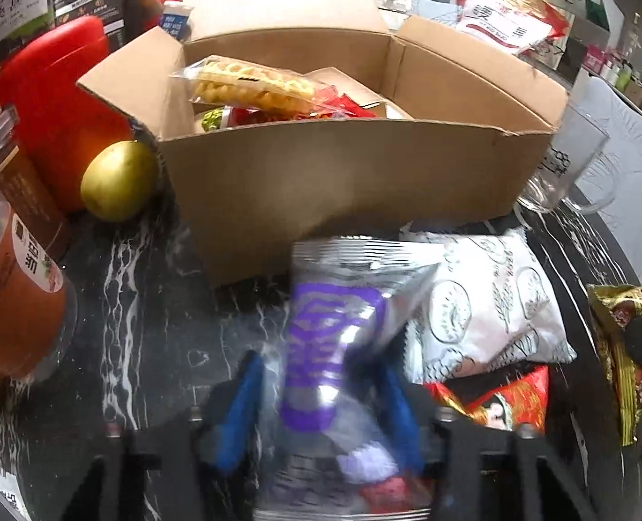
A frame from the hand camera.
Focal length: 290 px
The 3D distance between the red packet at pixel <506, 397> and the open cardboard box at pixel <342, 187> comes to 112 mm.
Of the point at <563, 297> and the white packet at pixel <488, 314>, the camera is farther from the point at <563, 297>.
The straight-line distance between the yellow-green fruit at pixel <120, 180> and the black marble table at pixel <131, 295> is 71 mm.
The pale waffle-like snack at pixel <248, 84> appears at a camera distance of 139 mm.
